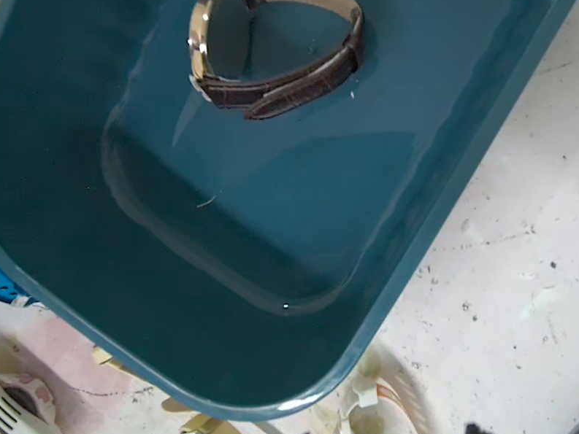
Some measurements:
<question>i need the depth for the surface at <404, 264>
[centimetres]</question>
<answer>15 cm.</answer>
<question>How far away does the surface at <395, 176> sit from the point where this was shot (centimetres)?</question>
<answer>21 cm.</answer>
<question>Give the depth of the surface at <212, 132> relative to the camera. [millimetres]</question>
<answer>236 mm.</answer>
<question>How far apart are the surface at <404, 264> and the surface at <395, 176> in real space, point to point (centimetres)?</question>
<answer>7 cm.</answer>
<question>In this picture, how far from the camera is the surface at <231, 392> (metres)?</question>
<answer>0.18 m.</answer>
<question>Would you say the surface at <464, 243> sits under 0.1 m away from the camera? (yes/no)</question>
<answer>No.</answer>
